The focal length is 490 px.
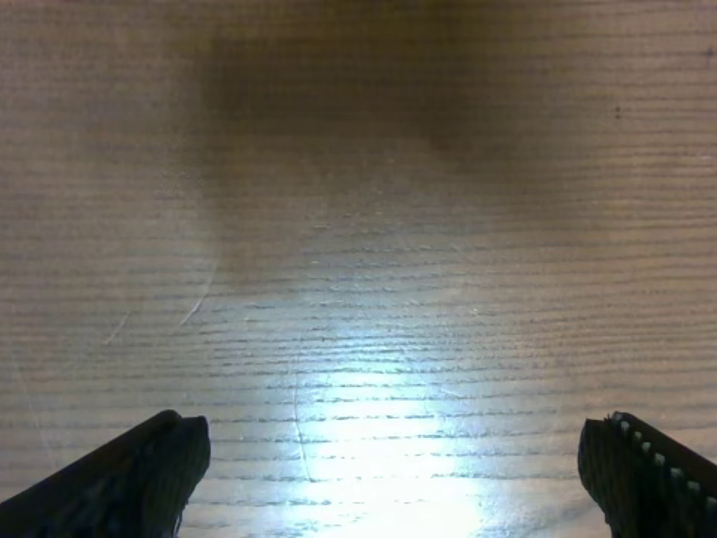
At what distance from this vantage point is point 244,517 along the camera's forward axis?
7.19 inches

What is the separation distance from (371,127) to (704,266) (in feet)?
0.45

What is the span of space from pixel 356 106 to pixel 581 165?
81 mm

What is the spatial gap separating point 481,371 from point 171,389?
0.11 m

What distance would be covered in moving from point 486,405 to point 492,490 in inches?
1.44

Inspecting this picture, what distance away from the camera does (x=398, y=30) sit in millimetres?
154

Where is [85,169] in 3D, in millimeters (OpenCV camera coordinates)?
(-85, -31, 158)

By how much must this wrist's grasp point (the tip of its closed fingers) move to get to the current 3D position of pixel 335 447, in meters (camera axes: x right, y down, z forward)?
(-0.015, 0.032, 0.084)

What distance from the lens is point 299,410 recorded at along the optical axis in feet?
0.58

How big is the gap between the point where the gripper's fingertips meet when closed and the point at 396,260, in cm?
8.2

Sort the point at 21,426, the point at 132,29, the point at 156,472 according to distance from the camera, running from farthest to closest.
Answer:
1. the point at 21,426
2. the point at 132,29
3. the point at 156,472

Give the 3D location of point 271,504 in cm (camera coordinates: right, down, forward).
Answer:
(-3.2, 8.7, 18.2)

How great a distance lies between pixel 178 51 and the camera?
0.15 metres

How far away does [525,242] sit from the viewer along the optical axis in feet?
0.55

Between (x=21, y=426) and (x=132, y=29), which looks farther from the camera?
(x=21, y=426)

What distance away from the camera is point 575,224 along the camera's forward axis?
16.8 centimetres

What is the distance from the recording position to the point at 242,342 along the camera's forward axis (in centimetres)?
17.1

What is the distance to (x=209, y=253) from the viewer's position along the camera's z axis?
0.540ft

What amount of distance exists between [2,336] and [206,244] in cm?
7.3

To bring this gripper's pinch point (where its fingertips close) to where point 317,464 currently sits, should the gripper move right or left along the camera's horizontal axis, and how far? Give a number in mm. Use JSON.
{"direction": "left", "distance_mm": 22}

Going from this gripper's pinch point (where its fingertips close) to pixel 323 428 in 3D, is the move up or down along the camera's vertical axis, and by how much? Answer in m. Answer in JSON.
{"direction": "down", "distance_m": 0.024}

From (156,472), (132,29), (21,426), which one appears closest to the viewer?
(156,472)

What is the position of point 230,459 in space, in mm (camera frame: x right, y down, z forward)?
(-46, 69, 178)

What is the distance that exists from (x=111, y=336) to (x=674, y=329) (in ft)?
0.67

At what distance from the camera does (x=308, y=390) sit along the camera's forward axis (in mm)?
175

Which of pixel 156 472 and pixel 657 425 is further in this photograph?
pixel 657 425
